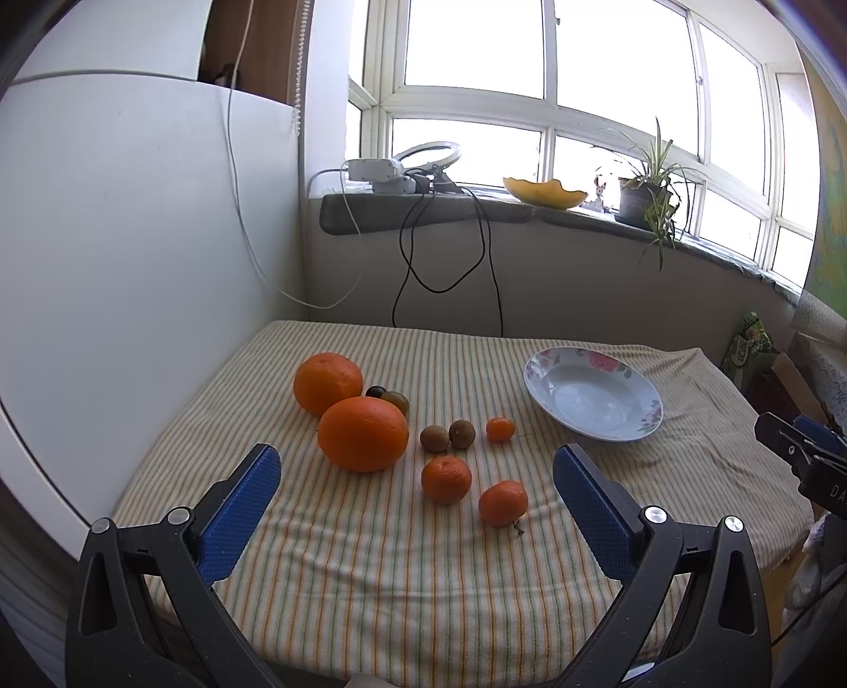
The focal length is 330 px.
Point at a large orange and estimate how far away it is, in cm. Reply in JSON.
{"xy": [363, 433], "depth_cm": 24.3}
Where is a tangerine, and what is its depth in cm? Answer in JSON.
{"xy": [445, 479], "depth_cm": 22.9}
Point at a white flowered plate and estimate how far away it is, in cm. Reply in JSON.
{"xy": [592, 392], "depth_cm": 36.2}
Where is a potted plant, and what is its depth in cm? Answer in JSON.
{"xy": [651, 199], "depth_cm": 48.2}
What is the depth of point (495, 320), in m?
0.679
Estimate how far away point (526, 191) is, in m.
0.571
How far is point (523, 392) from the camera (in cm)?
37.3
